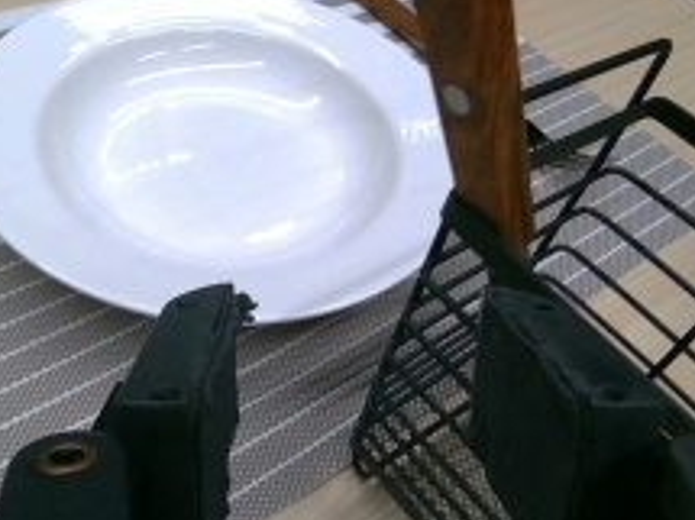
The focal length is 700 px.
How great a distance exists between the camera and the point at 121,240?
0.873ft

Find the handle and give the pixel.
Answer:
(473,69)

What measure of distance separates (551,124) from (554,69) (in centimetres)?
5.2

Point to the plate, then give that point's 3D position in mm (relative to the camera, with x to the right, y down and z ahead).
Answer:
[182,130], at (-76, -59, 325)

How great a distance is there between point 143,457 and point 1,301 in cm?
21.4

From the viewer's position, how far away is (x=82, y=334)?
256 mm

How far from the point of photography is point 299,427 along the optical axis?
24.9 cm

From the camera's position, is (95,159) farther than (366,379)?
Yes

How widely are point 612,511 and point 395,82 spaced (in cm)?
28.5

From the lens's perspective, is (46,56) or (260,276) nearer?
(260,276)

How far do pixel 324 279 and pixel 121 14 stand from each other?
175 mm

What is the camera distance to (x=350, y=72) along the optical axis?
0.343 meters

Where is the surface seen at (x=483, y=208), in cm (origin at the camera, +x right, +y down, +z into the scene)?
(2.8, -1.1, 15.0)

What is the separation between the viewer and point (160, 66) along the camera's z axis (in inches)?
13.26

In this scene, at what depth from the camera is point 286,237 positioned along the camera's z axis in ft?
0.967

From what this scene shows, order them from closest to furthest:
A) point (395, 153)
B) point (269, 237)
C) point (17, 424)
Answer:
point (17, 424) → point (269, 237) → point (395, 153)

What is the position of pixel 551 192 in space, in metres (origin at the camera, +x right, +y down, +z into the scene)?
(0.100, -0.033, 0.358)

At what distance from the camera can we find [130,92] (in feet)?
1.073

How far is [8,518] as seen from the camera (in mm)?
58
